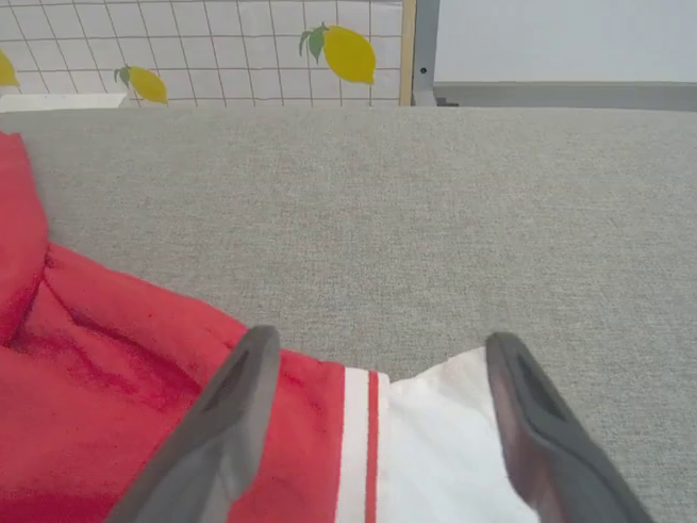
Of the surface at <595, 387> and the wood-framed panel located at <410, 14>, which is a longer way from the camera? The wood-framed panel located at <410, 14>.
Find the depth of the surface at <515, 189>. 29.8 centimeters.
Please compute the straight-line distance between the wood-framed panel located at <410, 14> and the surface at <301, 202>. 62.6 centimeters.
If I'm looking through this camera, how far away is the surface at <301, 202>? 28.8 centimeters.
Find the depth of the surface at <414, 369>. 20.5 centimeters.
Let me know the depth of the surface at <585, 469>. 7.1 centimeters.
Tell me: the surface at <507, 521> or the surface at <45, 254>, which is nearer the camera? The surface at <507, 521>.
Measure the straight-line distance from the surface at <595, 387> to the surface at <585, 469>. 14.5 centimeters.
